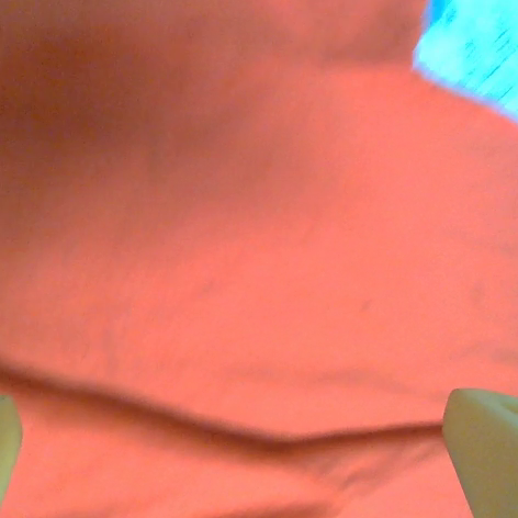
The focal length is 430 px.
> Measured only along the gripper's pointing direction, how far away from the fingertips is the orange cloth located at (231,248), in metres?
~0.106 m
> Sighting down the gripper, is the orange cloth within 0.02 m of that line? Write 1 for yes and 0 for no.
1
